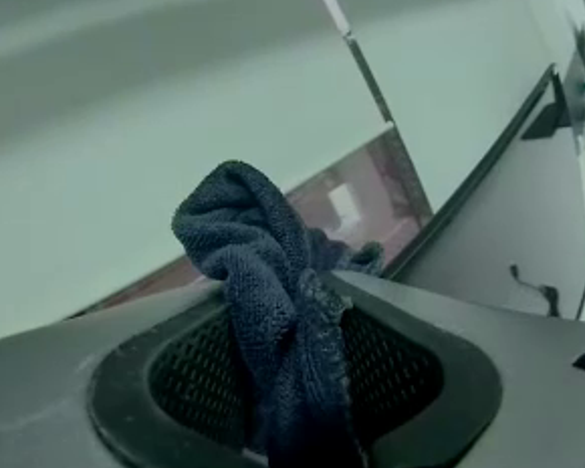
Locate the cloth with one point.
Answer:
(275,317)

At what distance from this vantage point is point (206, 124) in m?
0.513

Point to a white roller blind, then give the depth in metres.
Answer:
(132, 77), 0.438 metres

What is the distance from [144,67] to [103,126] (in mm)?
128

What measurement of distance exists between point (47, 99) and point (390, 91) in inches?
30.39

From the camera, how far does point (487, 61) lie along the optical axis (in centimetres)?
98.9

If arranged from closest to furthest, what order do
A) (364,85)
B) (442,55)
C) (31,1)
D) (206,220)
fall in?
(206,220) → (31,1) → (364,85) → (442,55)

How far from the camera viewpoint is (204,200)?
117 millimetres

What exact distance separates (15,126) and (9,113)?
0.92 inches

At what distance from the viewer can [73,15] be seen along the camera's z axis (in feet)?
1.200

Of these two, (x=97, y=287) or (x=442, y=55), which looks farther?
(x=442, y=55)

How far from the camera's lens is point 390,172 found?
2.630 ft

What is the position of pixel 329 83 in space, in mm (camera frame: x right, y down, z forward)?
(89, -337, 633)

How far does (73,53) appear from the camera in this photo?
38.3 cm

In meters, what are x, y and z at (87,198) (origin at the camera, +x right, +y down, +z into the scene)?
(-0.325, -0.037, 0.437)

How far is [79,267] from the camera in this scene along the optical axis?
1.456 ft

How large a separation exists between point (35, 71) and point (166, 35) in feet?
0.803

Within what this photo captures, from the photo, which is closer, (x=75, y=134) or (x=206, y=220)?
(x=206, y=220)

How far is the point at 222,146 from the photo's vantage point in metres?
0.533
